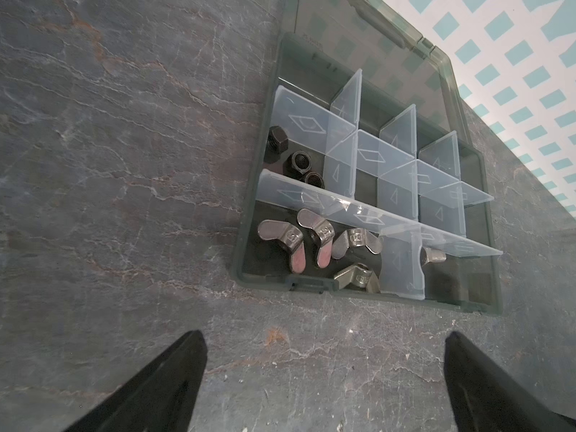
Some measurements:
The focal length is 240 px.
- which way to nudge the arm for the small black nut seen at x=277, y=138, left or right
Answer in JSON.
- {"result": "left"}
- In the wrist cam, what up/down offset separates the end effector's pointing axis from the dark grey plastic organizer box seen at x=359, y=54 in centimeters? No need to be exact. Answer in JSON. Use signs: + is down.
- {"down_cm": -12}
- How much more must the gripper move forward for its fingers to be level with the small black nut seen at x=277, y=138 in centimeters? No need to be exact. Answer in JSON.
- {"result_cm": 15}
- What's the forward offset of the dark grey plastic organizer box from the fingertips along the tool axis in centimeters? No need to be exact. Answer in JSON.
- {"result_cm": 32}
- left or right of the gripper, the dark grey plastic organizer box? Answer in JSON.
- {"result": "right"}
